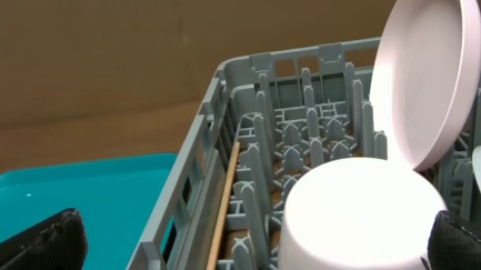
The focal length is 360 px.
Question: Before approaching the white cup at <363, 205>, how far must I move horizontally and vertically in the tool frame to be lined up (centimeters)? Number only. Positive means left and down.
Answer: -6.6, 8.1

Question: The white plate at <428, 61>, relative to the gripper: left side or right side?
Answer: right

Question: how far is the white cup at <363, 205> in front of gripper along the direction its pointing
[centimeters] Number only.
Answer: 10.2

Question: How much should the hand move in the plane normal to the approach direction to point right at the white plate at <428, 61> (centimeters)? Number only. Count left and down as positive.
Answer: -15.7, 3.6

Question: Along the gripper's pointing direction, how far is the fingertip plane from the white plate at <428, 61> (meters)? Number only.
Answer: 0.244

